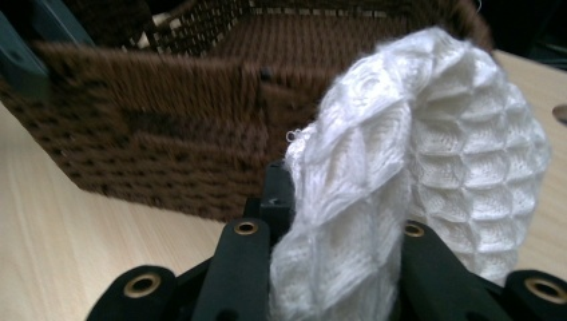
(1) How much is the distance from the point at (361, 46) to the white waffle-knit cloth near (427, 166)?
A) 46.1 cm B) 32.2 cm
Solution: B)
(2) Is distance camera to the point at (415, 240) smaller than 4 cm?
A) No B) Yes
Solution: A)
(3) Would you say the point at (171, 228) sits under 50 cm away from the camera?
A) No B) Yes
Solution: B)
